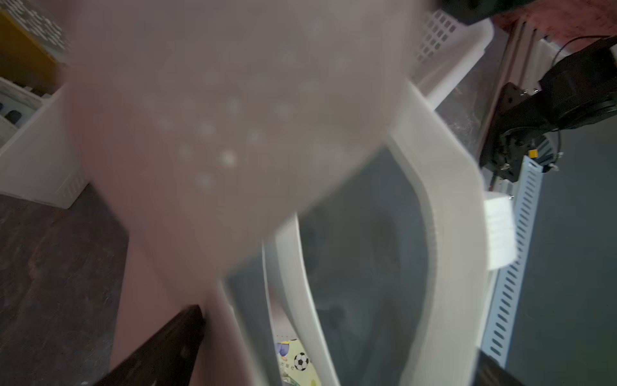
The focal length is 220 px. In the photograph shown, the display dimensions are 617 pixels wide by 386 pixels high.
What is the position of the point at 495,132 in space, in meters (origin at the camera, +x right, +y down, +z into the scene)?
(0.346, -0.101, 0.395)

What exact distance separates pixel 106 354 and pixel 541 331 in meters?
0.575

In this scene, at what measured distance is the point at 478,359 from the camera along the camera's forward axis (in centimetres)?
6.1

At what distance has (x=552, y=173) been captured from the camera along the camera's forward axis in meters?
0.409

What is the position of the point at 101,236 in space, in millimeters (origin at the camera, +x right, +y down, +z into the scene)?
(-241, 50, 253)

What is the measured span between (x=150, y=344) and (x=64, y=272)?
10.89 inches

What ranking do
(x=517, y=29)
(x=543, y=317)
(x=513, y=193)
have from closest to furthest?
(x=543, y=317) < (x=513, y=193) < (x=517, y=29)

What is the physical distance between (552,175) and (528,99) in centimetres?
15.9

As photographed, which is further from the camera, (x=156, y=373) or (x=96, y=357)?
(x=96, y=357)

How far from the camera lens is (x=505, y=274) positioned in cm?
33.7

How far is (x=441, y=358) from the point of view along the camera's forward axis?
2.44 inches

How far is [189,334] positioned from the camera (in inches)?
3.31

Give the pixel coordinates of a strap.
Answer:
(444,234)

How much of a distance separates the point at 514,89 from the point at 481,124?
11.4cm

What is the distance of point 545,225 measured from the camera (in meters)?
0.376

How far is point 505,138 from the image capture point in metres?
0.388

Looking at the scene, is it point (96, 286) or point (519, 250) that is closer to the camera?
point (96, 286)

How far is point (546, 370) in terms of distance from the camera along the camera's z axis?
12.22 inches
